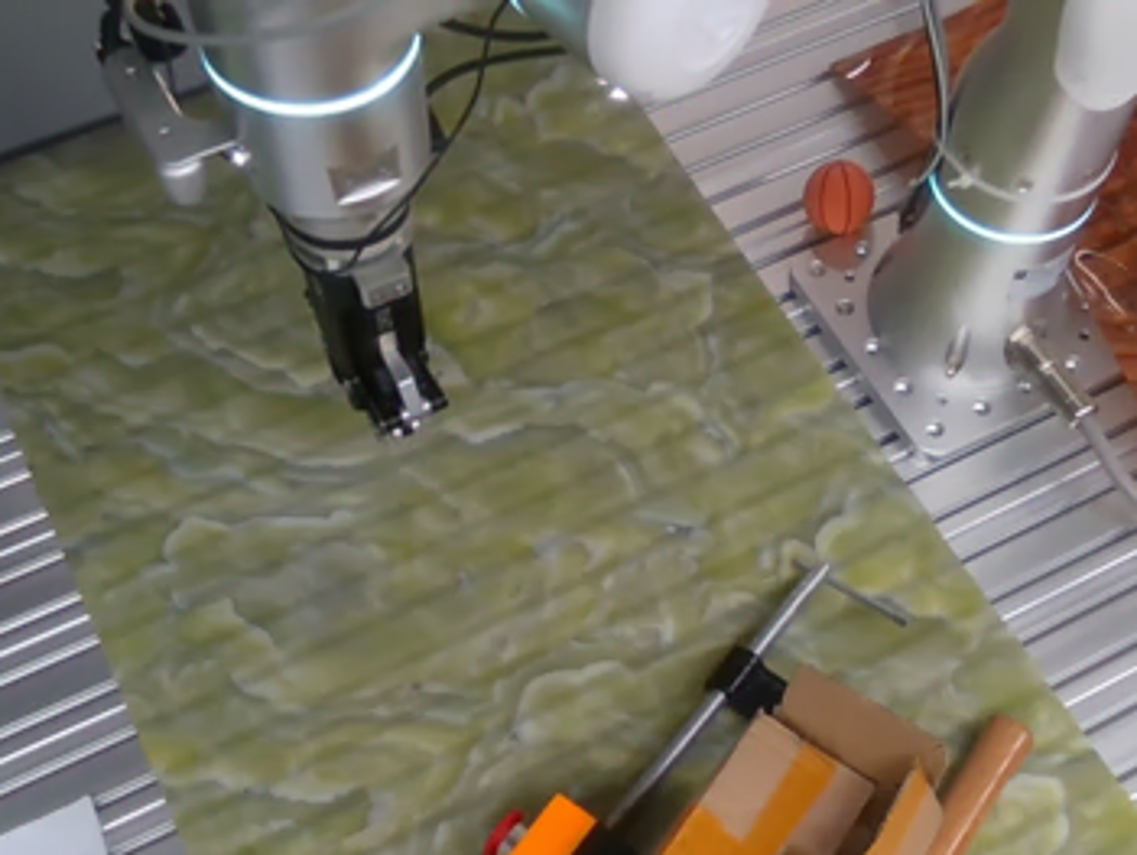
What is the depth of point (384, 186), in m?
0.735
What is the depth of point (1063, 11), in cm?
89.2
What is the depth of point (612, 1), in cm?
60.9
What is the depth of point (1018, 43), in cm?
95.1
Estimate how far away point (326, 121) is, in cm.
68.6
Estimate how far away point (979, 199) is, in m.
1.059
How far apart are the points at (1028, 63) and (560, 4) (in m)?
0.435
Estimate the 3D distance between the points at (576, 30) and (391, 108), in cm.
11.3
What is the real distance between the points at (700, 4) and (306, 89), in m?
0.180
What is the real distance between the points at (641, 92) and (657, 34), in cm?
3.4
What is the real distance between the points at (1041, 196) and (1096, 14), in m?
0.171
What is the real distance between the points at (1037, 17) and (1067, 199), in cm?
15.9
